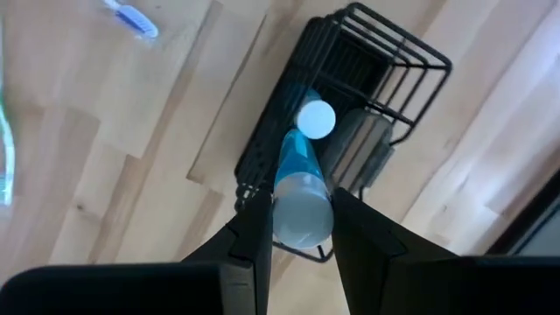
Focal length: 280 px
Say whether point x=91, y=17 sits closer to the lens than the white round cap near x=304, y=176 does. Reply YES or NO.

NO.

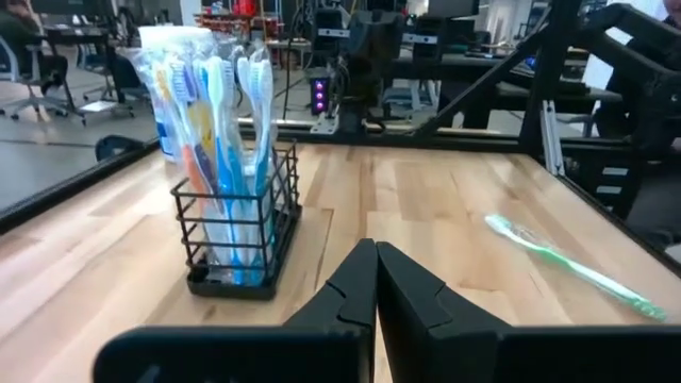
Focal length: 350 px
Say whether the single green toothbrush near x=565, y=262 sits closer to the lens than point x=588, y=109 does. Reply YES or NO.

YES.

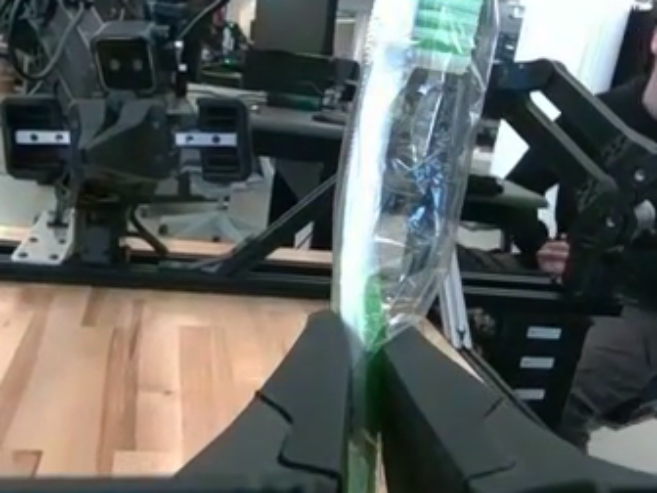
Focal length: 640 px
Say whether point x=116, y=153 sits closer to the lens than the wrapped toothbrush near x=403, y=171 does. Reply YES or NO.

NO.

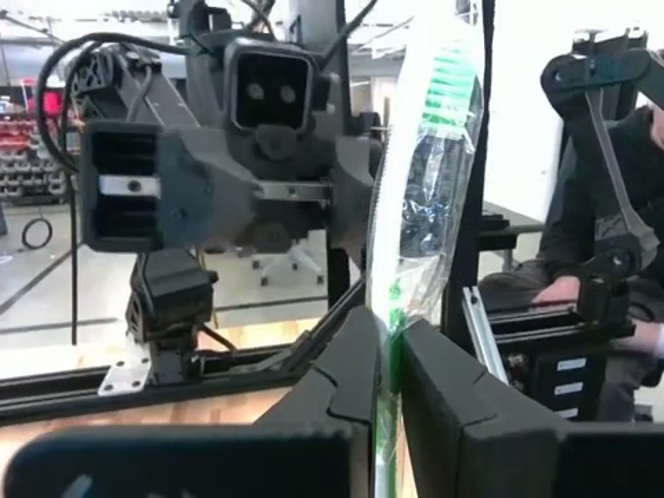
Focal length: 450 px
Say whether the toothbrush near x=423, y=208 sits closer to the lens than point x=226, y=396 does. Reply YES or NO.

YES.

